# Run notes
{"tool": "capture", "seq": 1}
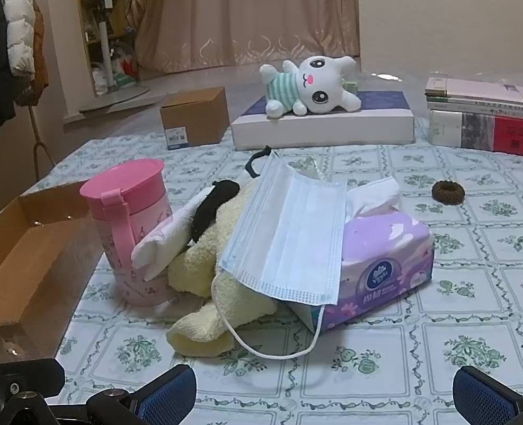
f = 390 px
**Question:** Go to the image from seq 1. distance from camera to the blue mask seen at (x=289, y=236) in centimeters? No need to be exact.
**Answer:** That's 34 cm.

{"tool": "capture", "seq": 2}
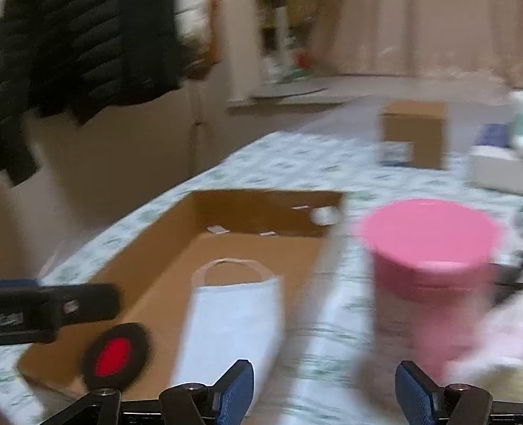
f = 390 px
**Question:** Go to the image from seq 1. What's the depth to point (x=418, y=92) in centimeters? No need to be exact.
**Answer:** Roughly 112 cm.

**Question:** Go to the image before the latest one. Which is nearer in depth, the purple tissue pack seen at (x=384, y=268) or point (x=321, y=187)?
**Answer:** The purple tissue pack seen at (x=384, y=268) is in front.

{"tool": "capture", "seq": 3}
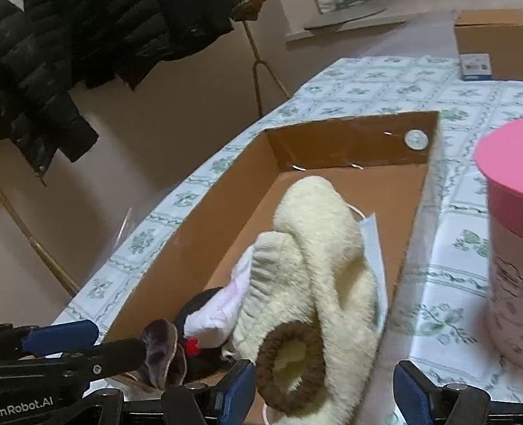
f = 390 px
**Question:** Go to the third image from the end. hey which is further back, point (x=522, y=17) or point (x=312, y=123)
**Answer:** Point (x=522, y=17), by depth.

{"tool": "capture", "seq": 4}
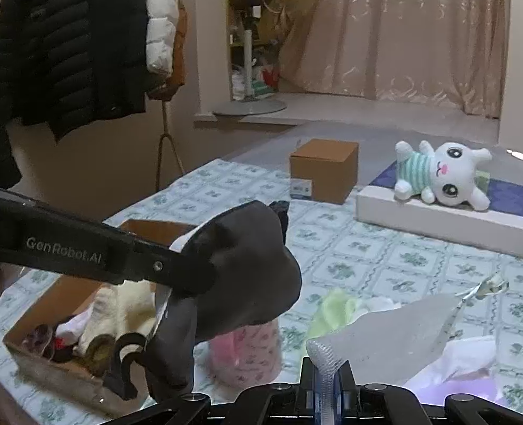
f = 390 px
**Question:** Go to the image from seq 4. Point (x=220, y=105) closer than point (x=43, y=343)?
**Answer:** no

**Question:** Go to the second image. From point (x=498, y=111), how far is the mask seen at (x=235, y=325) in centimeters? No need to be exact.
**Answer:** About 113 cm apart.

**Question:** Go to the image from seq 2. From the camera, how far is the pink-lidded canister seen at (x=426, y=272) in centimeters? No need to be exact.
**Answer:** About 19 cm from the camera.

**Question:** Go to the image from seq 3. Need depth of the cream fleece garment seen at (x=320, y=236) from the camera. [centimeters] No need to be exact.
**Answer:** Close to 23 cm.

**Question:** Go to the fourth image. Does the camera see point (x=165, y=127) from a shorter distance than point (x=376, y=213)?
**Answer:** no

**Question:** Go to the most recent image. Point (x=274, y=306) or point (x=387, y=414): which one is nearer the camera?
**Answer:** Point (x=387, y=414), I think.

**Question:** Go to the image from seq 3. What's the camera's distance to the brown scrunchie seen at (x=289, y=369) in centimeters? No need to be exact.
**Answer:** Looks like 22 cm.

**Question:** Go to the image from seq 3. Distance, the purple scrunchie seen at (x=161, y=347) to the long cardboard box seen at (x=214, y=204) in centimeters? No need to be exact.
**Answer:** approx 17 cm

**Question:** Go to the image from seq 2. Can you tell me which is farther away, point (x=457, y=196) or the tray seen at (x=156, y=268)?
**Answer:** It's point (x=457, y=196).

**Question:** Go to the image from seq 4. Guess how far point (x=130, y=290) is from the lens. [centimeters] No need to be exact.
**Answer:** 46 cm.

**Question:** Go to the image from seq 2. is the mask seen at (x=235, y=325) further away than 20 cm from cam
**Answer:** yes

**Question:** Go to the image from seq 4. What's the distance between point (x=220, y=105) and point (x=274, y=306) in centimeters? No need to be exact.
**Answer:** 202 cm or so.

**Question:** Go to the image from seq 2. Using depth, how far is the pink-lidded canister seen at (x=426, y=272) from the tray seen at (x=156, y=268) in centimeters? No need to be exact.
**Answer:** Close to 35 cm.

